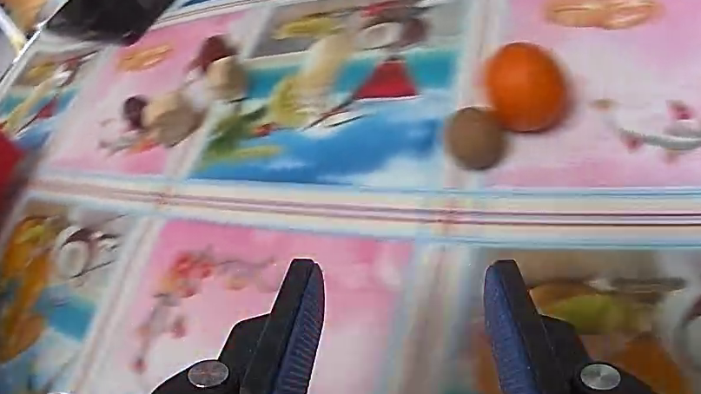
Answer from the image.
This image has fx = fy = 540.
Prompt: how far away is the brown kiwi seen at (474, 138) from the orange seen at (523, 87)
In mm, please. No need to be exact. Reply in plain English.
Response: The straight-line distance between the orange seen at (523, 87) and the brown kiwi seen at (474, 138) is 25mm.

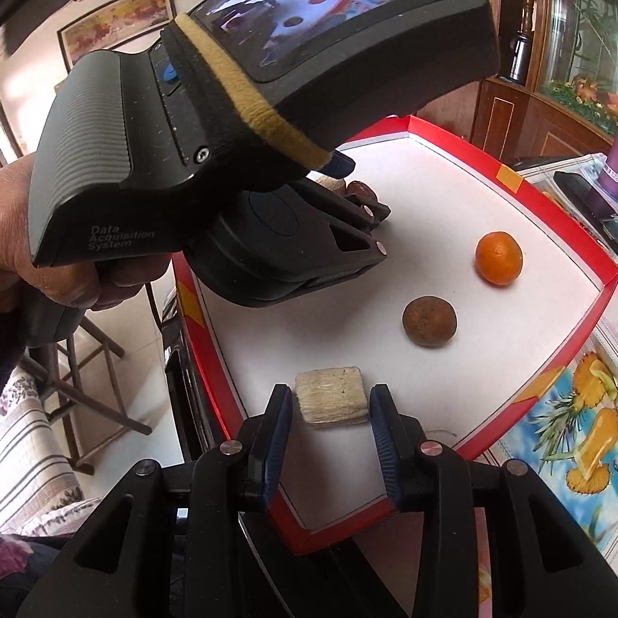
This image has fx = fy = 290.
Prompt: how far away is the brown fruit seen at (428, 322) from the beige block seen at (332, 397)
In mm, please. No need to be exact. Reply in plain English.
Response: The straight-line distance between the beige block seen at (332, 397) and the brown fruit seen at (428, 322) is 53mm.

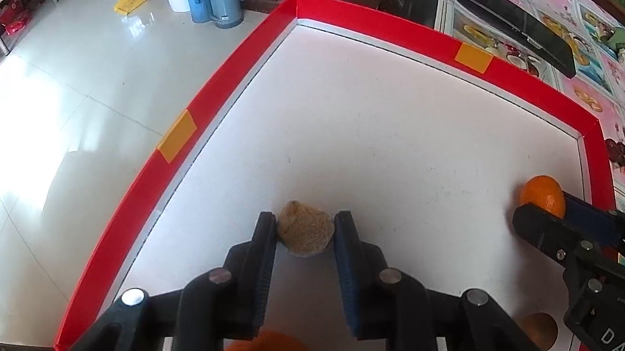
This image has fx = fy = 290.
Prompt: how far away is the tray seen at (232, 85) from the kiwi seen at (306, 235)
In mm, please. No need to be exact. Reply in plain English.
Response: The straight-line distance between the kiwi seen at (306, 235) and the tray seen at (232, 85) is 95mm.

